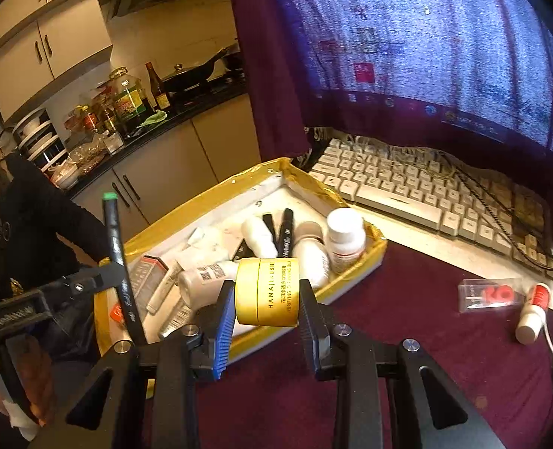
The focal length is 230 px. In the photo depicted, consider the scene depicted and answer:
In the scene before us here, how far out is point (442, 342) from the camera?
13.9cm

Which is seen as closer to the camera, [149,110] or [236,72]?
[149,110]

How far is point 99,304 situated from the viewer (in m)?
0.197

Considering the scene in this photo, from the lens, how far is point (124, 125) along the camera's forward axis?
2.699 ft

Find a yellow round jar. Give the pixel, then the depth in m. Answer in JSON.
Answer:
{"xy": [268, 292], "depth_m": 0.107}

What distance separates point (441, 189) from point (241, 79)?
1131 millimetres

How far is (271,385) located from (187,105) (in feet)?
3.513

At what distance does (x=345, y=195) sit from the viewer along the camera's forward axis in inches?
10.69

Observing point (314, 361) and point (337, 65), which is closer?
point (314, 361)

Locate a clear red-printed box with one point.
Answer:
(490, 294)

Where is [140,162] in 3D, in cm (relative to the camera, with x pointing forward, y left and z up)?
(77.1, 53.1, 24.8)

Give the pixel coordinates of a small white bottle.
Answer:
(533, 314)

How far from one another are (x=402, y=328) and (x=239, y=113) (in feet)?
3.502

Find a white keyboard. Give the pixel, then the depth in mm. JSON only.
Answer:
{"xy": [426, 194], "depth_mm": 226}

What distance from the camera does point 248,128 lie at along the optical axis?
106.0 cm

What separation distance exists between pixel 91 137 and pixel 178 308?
98.9 cm

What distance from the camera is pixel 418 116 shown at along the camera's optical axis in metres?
0.219

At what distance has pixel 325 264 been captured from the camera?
197 mm

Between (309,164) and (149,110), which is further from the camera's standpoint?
(149,110)

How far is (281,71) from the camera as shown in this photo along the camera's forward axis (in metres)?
0.256

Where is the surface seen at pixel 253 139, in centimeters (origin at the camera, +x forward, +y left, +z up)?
(110.3, 11.5, 43.1)
